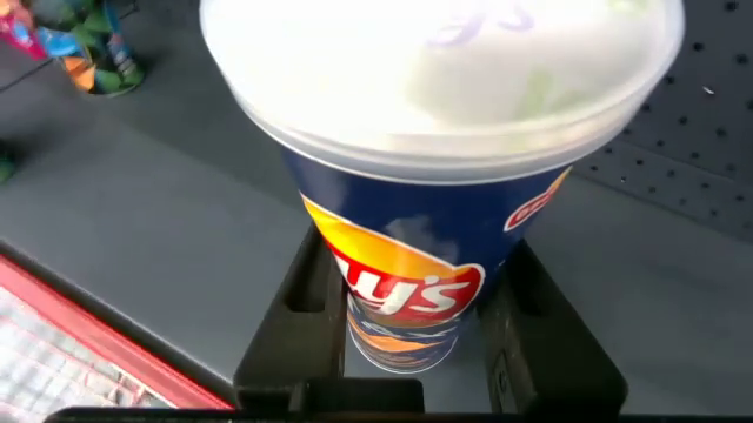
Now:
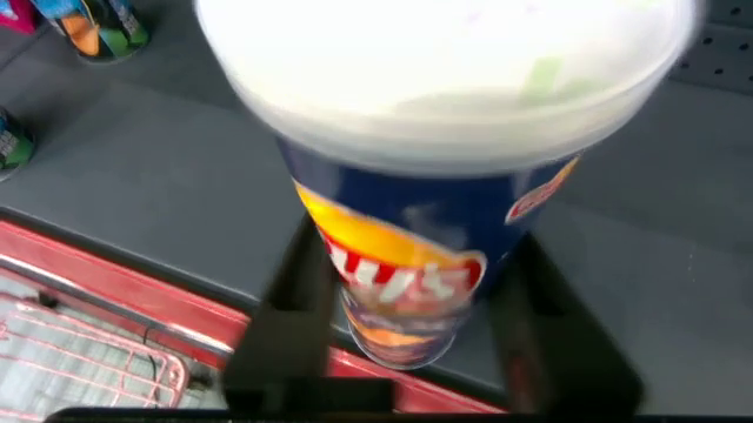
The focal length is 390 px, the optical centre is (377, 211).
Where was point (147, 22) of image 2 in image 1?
[144, 65]
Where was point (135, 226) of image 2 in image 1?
[83, 257]
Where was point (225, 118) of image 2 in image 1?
[191, 164]
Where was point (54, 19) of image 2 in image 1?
[58, 56]
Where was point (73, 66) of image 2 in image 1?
[69, 95]
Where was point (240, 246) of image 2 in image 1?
[171, 291]
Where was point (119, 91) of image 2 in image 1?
[104, 124]
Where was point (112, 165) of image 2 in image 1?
[78, 195]
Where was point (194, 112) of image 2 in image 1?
[165, 154]
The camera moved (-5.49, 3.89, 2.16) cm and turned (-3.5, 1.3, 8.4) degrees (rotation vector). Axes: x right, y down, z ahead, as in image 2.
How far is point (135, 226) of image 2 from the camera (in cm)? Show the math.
Same point in image 1: (83, 257)
Lens distortion: small
Without the rotation = (83, 257) rotated by (3.5, -1.3, -8.4) degrees = (80, 277)
Shift in x = 80 − 135 = -55 px
Pixels from centre = 80 − 377 = -297 px
Depth = (focal length × move right − pixels from centre × move ahead) / shift = (390 × (-5.49) − (-297) × 2.16) / (-55) = (-2141.1 − (-641.52)) / (-55) = -1499.58 / (-55) = 27.3 cm
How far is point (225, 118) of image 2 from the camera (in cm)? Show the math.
Same point in image 1: (191, 164)
Lens distortion: small
Without the rotation = (191, 164) rotated by (3.5, -1.3, -8.4) degrees = (172, 168)
Shift in x = 172 − 225 = -53 px
Pixels from centre = 172 − 377 = -205 px
Depth = (focal length × move right − pixels from centre × move ahead) / shift = (390 × (-5.49) − (-205) × 2.16) / (-53) = (-2141.1 − (-442.8)) / (-53) = -1698.3 / (-53) = 32.0 cm
